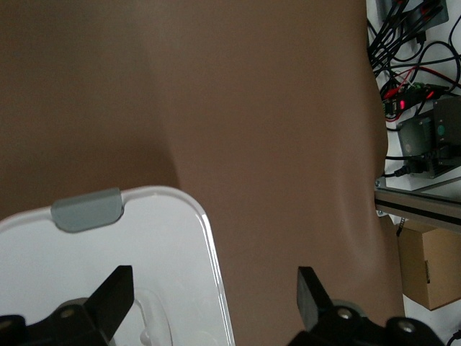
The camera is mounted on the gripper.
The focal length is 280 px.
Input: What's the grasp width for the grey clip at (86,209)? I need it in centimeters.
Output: 3.5 cm
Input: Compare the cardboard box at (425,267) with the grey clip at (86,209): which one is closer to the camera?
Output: the grey clip
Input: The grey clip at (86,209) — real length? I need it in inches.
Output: 2.6 in
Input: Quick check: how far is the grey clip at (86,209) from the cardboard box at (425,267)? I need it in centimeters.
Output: 60.1 cm
